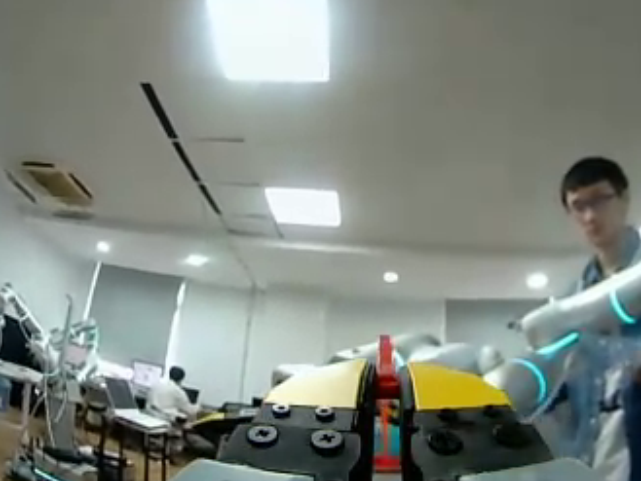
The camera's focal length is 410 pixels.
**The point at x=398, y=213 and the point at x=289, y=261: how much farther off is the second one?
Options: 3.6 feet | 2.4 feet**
3.6 feet

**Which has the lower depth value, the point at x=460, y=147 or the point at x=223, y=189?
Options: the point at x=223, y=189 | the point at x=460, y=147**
the point at x=460, y=147

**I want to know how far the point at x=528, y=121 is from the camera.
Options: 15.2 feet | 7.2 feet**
7.2 feet

